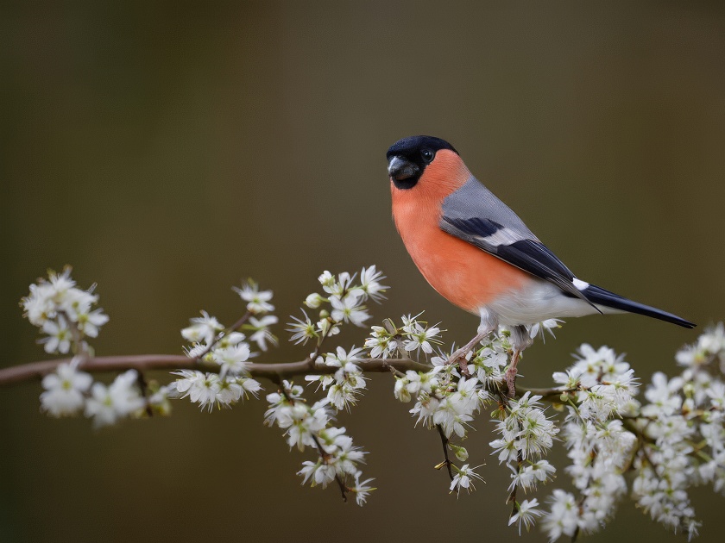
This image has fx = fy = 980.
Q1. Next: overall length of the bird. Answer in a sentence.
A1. In the real world, the longest dimension of the bird is about 14.2 centimeters.

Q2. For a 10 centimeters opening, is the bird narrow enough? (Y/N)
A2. Y

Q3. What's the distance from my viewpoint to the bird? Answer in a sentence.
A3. The bird is at a depth of 39.2 centimeters.

